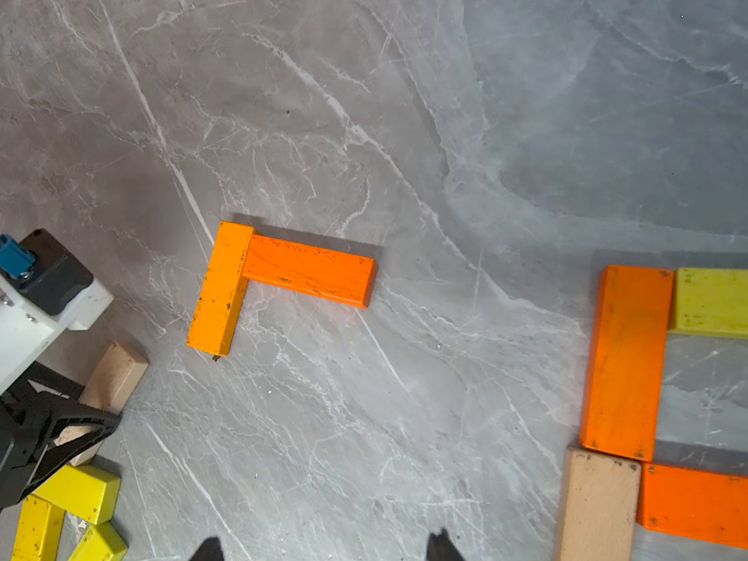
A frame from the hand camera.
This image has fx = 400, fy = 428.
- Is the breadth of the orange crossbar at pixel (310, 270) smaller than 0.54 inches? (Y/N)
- N
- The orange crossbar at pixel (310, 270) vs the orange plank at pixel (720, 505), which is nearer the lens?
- the orange plank
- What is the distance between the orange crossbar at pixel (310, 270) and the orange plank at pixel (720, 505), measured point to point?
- roughly 23.6 centimeters
